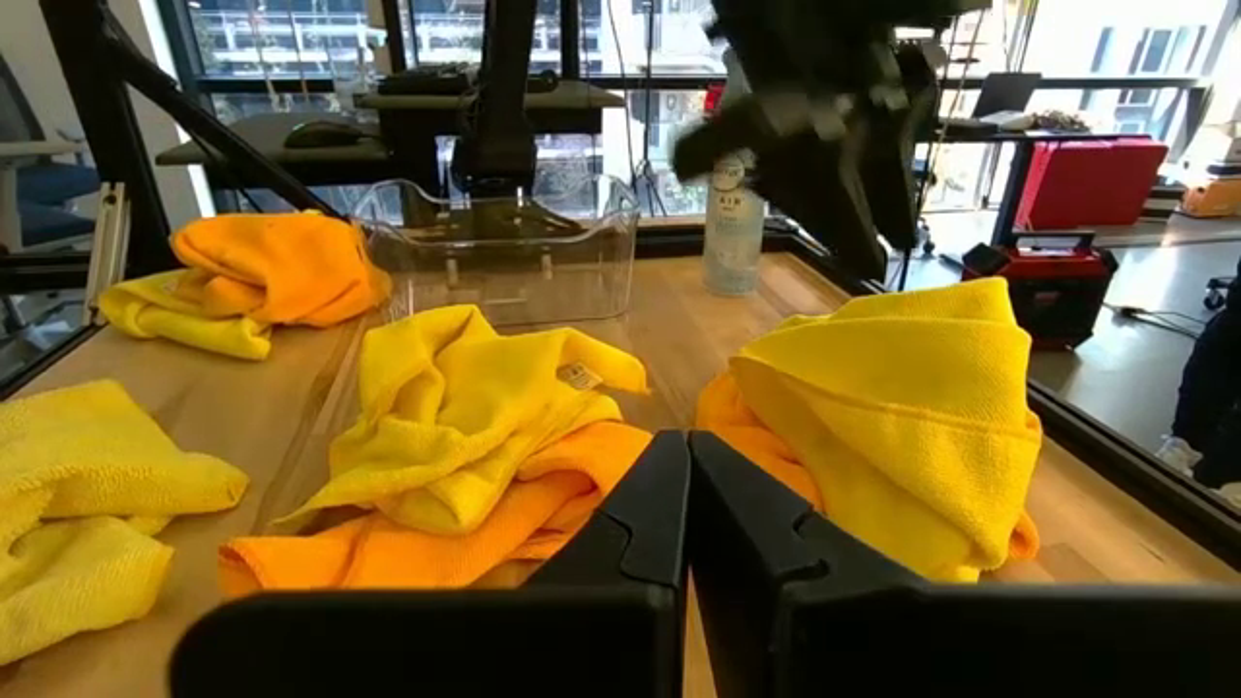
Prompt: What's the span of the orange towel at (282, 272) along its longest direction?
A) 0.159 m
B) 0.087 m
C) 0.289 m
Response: A) 0.159 m

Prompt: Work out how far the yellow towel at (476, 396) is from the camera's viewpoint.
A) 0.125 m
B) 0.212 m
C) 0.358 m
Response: C) 0.358 m

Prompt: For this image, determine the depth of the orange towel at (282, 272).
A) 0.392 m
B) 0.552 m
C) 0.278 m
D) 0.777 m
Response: B) 0.552 m

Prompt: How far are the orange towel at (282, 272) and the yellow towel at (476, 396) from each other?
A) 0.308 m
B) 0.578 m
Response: A) 0.308 m

